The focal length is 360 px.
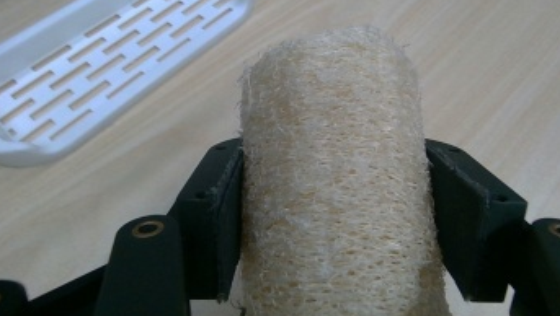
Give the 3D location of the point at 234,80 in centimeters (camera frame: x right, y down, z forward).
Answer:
(-2.4, -4.1, 18.8)

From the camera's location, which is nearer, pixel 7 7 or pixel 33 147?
pixel 33 147

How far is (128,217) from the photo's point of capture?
0.16 metres

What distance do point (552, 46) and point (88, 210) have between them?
0.850ft

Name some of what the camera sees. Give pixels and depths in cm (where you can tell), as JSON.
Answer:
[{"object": "white slotted soap tray", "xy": [106, 52], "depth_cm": 19.6}, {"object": "beige loofah roll", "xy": [335, 193]}]

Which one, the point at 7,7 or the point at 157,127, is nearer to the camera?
the point at 157,127

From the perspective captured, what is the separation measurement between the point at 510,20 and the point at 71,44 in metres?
0.25

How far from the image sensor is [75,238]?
157 mm

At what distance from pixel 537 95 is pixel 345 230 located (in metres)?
0.18

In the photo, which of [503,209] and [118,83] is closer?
[503,209]

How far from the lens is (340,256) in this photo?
5.9 centimetres

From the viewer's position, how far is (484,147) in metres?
0.17

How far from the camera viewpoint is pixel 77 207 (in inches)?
6.38

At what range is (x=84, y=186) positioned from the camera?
16.6cm

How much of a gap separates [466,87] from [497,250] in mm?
142

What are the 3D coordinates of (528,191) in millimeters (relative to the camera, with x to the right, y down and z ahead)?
(116, 16, 158)

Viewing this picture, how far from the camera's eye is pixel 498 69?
18.6 centimetres

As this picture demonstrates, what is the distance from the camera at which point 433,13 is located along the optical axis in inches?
8.05
